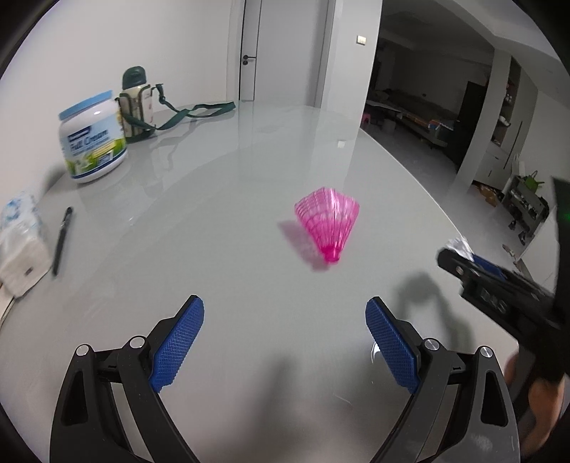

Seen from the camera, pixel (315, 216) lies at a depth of 212 mm.
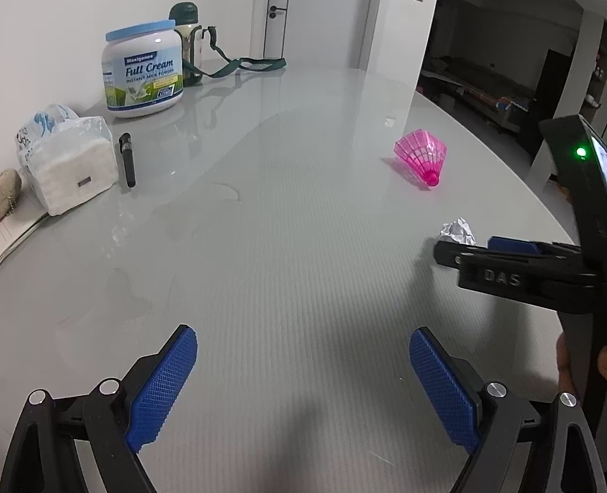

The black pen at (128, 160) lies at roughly 267 mm from the camera.
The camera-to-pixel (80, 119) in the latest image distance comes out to 195 mm.
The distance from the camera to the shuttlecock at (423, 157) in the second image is 306 mm.
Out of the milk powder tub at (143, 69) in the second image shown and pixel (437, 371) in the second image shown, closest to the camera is pixel (437, 371) in the second image shown.
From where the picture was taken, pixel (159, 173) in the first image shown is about 309 mm away.
